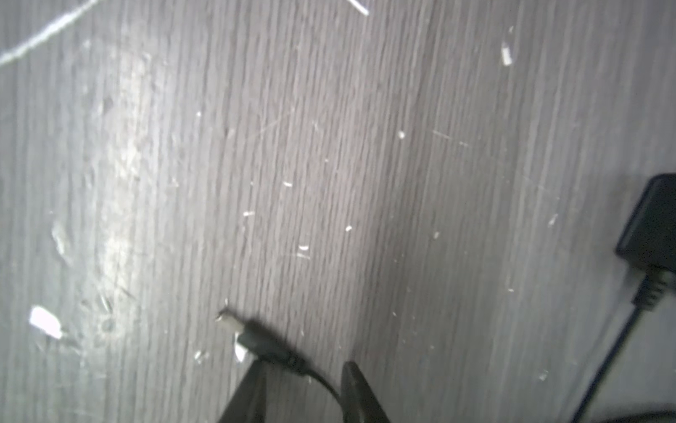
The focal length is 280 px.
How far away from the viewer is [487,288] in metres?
0.119

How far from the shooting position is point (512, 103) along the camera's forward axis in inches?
4.46

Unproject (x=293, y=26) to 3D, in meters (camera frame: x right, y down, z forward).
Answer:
(-0.015, -0.056, 0.091)

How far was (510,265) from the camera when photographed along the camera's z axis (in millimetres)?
120

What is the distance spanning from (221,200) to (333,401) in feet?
0.267

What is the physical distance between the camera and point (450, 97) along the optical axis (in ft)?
0.351

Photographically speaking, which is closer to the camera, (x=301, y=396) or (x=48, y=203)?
(x=48, y=203)

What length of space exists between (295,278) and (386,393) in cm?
5.7

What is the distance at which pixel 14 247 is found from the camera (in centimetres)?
7.6

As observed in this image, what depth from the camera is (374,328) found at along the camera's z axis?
108mm

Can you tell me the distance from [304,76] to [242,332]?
0.085m

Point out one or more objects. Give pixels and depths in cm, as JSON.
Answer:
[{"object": "small black barrel plug", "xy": [260, 338], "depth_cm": 9.7}]

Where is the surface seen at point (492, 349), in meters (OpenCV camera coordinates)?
(0.062, 0.053, 0.122)

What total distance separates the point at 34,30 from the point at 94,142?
0.109 feet

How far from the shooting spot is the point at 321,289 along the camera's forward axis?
0.102m

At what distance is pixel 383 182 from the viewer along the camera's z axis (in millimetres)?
104
